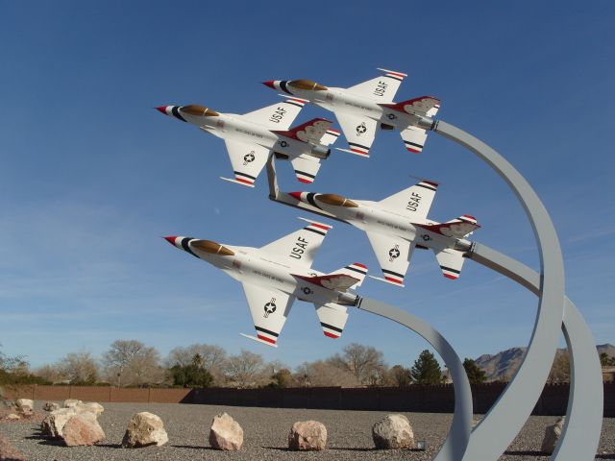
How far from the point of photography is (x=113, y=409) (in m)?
55.2

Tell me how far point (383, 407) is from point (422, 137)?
43765 mm

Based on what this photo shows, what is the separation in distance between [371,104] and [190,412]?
43740mm

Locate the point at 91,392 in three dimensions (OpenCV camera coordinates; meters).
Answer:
(-30.11, 22.60, 76.19)

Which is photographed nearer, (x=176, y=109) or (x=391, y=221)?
(x=391, y=221)

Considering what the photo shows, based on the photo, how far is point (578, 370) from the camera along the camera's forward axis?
13359 millimetres

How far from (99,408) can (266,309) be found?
35.1m

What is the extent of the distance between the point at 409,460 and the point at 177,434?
50.7 feet

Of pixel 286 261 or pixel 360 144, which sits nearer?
pixel 286 261

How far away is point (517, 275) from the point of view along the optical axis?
46.8 ft

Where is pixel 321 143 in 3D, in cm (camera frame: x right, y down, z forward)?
(45, -282, 1770)

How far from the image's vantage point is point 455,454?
42.9ft

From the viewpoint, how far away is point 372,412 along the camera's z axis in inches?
2050

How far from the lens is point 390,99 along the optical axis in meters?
19.8

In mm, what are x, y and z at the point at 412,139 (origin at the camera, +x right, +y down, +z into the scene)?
(3295, -2844, 17094)

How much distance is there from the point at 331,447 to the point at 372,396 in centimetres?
3388

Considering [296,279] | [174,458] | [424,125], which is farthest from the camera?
[174,458]

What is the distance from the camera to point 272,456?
20.9m

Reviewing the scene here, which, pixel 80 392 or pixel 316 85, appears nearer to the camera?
pixel 316 85

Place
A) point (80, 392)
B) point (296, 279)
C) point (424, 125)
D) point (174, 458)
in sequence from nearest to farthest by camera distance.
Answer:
point (296, 279) < point (424, 125) < point (174, 458) < point (80, 392)

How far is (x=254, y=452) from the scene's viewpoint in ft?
72.9

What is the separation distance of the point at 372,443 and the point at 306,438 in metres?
4.03

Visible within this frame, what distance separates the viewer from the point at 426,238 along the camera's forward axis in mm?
14992
